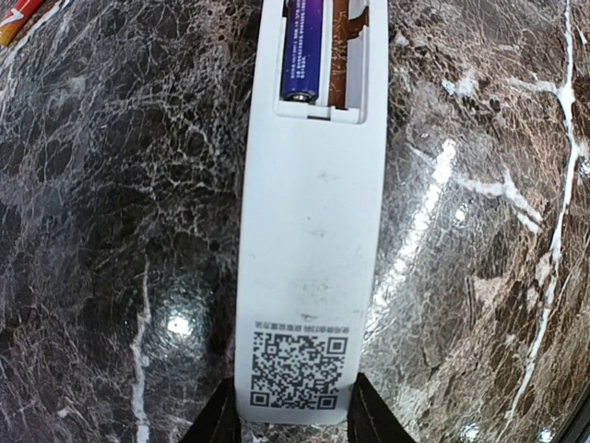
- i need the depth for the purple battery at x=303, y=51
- 76 millimeters
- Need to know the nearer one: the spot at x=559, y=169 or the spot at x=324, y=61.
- The spot at x=324, y=61
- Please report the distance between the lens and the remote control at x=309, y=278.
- 78 millimeters
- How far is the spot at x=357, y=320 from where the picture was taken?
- 79 millimeters
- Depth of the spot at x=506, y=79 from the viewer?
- 101 millimeters
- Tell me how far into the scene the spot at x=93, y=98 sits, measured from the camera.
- 94 millimeters
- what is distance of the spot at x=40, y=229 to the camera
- 95 millimeters
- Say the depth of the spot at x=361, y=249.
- 78 millimeters
